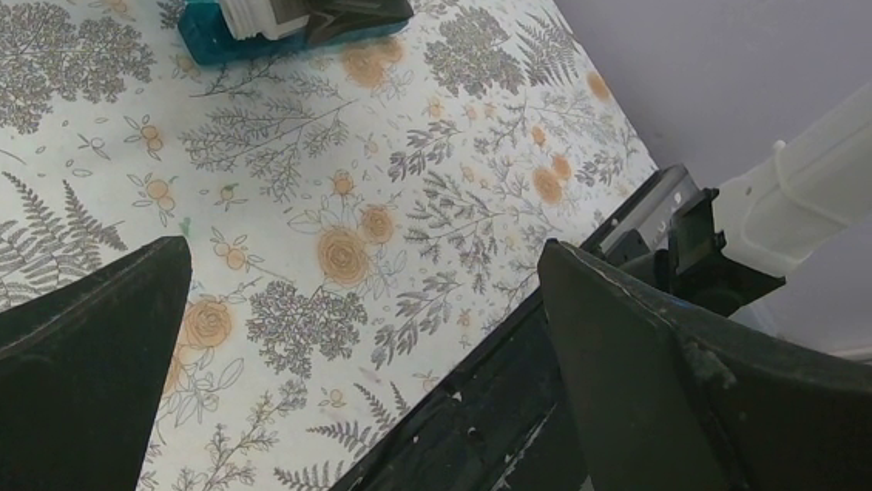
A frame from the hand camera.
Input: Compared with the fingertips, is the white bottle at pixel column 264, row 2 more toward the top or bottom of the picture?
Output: top
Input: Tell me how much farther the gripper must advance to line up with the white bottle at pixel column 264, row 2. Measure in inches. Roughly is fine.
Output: about 9 inches
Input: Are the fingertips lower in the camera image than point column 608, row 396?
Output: no
